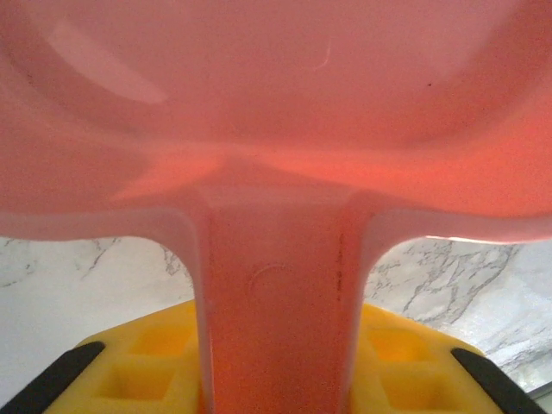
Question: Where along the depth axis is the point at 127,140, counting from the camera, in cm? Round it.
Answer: About 8 cm

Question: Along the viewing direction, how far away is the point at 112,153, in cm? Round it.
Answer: About 7 cm

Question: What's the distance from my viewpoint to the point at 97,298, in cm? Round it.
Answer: About 11 cm

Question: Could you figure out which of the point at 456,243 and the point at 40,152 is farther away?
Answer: The point at 456,243

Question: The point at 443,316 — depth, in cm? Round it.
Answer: About 13 cm

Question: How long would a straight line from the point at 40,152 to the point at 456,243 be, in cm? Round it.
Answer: About 12 cm

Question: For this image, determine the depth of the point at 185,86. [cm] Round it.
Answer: About 8 cm

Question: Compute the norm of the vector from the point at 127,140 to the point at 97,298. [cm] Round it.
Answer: About 7 cm

